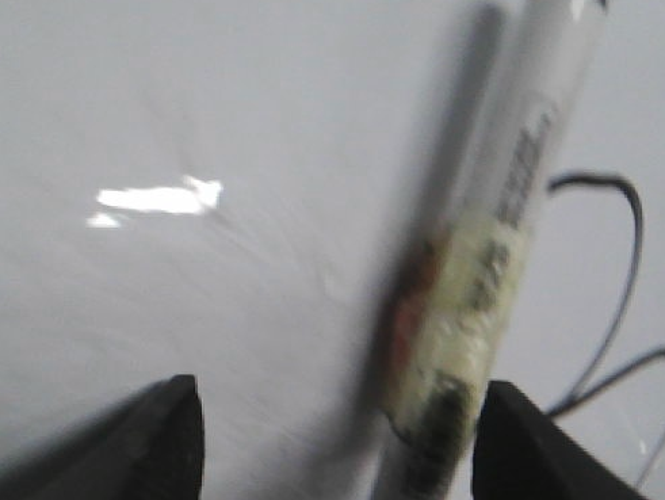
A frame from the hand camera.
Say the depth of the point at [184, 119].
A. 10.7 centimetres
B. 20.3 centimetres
A
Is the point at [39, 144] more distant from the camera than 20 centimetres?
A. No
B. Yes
A
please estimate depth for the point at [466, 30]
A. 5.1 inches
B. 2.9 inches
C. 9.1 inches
A
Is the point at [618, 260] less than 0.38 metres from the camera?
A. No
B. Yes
B
